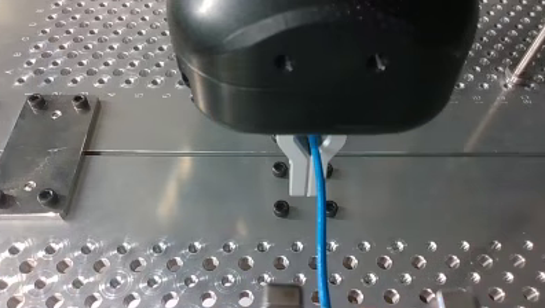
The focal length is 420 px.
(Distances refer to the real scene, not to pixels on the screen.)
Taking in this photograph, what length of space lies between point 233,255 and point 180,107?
0.408 ft

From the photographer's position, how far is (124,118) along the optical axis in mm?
301

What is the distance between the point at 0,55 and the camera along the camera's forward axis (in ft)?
1.10

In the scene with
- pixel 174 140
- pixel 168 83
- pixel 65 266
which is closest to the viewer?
pixel 65 266

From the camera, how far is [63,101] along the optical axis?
0.993 ft

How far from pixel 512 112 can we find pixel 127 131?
287 millimetres

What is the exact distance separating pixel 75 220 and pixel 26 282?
41mm

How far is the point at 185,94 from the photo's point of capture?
319 millimetres

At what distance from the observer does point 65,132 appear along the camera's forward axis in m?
0.28

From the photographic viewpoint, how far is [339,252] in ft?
0.80

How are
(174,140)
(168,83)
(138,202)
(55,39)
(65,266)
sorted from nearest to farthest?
(65,266)
(138,202)
(174,140)
(168,83)
(55,39)

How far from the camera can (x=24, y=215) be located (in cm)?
24.6

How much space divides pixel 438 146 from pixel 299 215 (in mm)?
117

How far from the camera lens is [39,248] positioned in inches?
9.40

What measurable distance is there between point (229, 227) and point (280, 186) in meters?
0.04

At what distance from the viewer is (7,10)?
37.3 cm

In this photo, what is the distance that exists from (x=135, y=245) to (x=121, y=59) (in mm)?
167

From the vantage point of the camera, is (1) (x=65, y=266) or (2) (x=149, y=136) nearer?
(1) (x=65, y=266)

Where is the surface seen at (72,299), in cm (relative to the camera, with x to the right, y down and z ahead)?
(-10.6, 7.7, 22.2)

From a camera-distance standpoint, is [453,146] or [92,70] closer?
[453,146]

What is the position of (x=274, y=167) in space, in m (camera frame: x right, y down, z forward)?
(0.001, 0.009, 0.275)

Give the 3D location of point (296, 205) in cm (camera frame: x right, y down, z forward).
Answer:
(1.5, 3.3, 26.2)

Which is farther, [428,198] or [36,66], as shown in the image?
[36,66]
